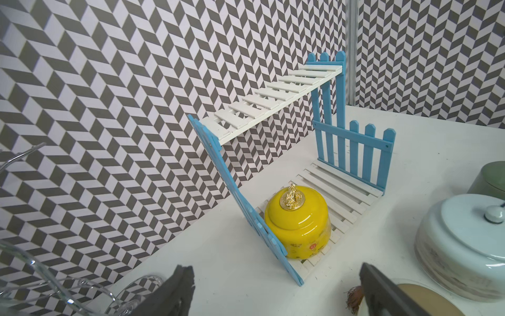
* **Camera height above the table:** 384 mm
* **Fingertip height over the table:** 288 mm
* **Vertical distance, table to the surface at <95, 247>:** 99 mm
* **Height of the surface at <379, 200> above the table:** 0 mm
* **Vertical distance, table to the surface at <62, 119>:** 342 mm
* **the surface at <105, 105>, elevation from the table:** 336 mm
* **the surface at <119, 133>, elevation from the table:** 284 mm
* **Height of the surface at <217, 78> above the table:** 298 mm
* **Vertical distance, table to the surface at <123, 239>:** 74 mm
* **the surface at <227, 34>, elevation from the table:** 371 mm
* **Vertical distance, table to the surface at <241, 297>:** 0 mm
